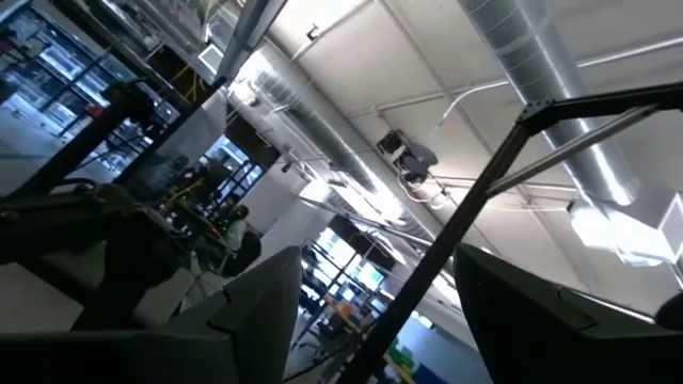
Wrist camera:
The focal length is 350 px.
i need the depth for the ceiling near (x=489, y=233)
Round it. 4.3 m
i need the depth for the spot at pixel (x=496, y=134)
Round it. 3.0 m
i need the depth for the spot at pixel (x=281, y=177)
Round it. 5.0 m
i need the depth for the spot at pixel (x=507, y=118)
Round it. 2.7 m
i need the depth for the spot at pixel (x=419, y=30)
Round it. 2.6 m
i need the depth for the spot at pixel (x=376, y=211)
Round it. 5.1 m
The spot at pixel (x=419, y=30) and the ceiling near (x=489, y=233): distance? Round it. 2.7 m
